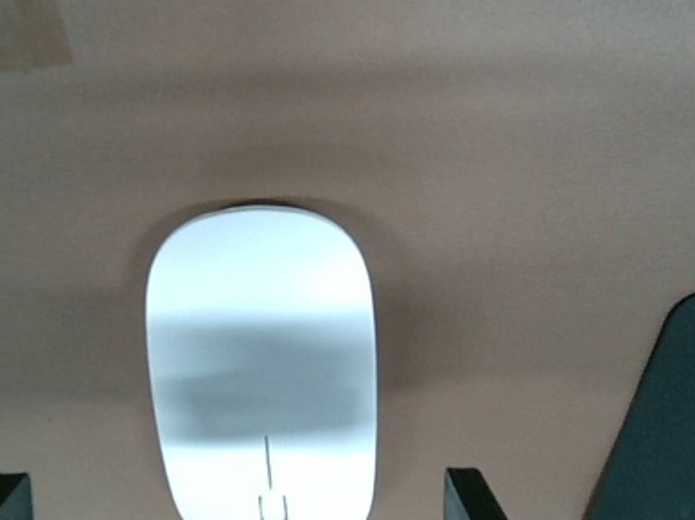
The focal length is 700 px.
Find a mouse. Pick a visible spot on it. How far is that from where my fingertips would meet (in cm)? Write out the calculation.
Where the fingertips would meet: at (242, 483), depth: about 16.4 cm
Mouse: at (257, 294), depth: about 17.7 cm
Ahead = object depth - fingertip depth = 17.7 - 16.4 = 1.3 cm
Right of the fingertips: about 0.3 cm
Down from the fingertips: about -4.4 cm
Straight-line distance = sqrt(ahead^2 + right^2 + down^2) = sqrt(1.3^2 + 0.3^2 + (-4.4)^2) = 4.6 cm
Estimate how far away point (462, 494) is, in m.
0.135
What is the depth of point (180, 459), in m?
0.192
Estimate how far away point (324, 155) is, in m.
0.173
